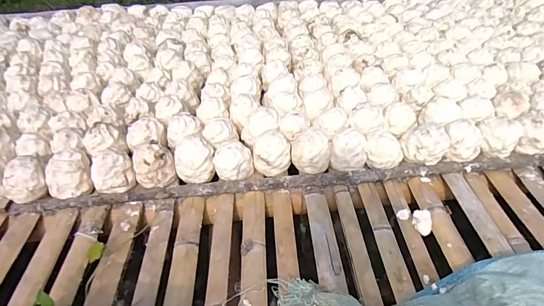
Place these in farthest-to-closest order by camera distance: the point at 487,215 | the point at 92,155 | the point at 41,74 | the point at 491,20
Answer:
the point at 491,20 > the point at 41,74 > the point at 92,155 > the point at 487,215

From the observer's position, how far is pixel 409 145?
0.813 meters

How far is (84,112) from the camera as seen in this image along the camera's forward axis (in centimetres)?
89.2

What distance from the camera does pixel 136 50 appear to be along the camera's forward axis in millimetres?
1106

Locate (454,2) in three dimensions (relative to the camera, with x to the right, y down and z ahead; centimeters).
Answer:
(69.3, -57.3, 140.9)

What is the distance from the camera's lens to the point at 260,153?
2.565 ft

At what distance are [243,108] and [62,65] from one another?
57.7 cm

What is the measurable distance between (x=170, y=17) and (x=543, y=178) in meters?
1.209

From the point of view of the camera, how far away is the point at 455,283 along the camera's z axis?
23.20 inches

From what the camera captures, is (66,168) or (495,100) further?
(495,100)

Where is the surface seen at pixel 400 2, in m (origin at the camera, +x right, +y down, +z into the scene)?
(0.485, -0.566, 1.397)

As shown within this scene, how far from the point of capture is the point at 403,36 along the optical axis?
3.867 feet

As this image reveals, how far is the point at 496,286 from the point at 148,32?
1200mm

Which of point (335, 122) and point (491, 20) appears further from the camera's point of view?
point (491, 20)

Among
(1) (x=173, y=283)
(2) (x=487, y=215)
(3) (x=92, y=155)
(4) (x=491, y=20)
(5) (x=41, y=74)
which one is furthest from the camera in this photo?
(4) (x=491, y=20)

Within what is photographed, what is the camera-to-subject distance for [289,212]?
74.6 centimetres

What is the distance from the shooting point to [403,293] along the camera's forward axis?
1.954ft

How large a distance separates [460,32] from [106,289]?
120.7 cm

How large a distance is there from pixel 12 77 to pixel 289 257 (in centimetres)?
90.1

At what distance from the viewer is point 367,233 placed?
699mm

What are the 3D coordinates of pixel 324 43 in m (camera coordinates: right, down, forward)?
(0.163, -0.342, 1.160)

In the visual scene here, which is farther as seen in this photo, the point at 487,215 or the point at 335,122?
the point at 335,122

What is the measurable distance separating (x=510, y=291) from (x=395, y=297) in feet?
0.543
